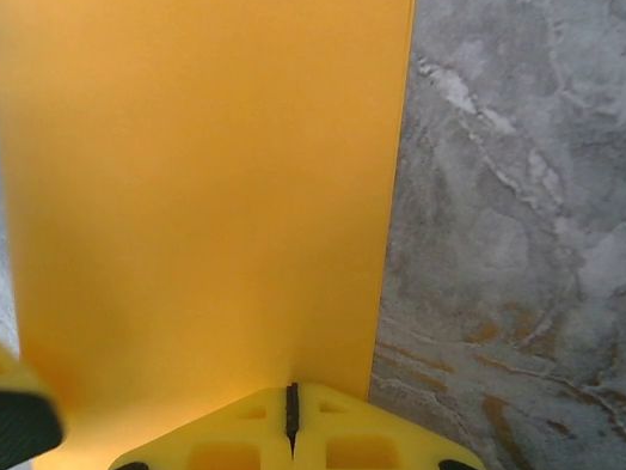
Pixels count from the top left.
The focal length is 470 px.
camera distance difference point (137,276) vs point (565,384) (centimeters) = 4.3
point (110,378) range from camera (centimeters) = 12.1
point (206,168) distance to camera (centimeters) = 9.5
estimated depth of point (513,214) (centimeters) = 6.9
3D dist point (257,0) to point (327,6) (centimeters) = 1.4
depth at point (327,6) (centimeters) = 7.8
